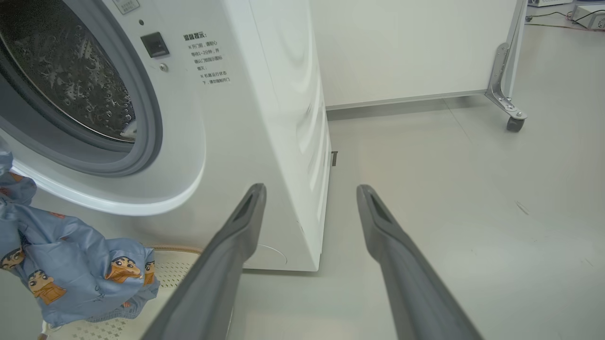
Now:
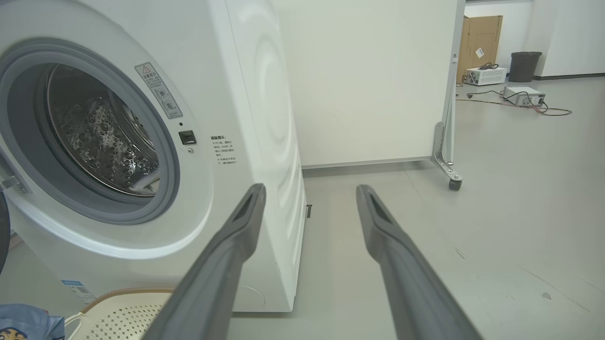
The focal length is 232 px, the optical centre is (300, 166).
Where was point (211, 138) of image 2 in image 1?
[185, 37]
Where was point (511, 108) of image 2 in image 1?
[581, 33]
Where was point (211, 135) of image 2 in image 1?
[183, 34]
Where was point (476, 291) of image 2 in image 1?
[544, 254]
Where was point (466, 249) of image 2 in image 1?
[530, 202]
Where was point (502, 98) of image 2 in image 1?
[569, 21]
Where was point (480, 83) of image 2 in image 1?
[541, 3]
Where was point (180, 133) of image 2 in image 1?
[144, 38]
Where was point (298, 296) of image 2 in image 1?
[324, 254]
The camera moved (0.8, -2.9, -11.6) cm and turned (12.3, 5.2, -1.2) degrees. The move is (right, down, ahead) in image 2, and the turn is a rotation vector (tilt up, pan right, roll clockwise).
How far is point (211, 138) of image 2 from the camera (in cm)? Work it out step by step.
Match in image 1: (185, 37)
Lens distortion: small
With the camera's turn undone = (185, 37) rotated by (-12.3, -5.2, 1.2) degrees = (172, 89)
Parallax in y = 89 - 138 = -49 px
Pixels from centre = 89 - 166 = -77 px
Depth = (focal length * move down - pixels from centre * move ahead) / parallax = (232 * (-2.9) - (-77) * (-11.6)) / (-49) = (-672.8 - 893.2) / (-49) = -1566 / (-49) = 32.0 cm
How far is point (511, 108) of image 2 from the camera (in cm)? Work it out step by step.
Match in image 1: (581, 33)
Lens distortion: too large to triangulate
Estimated depth ~ 157.3 cm
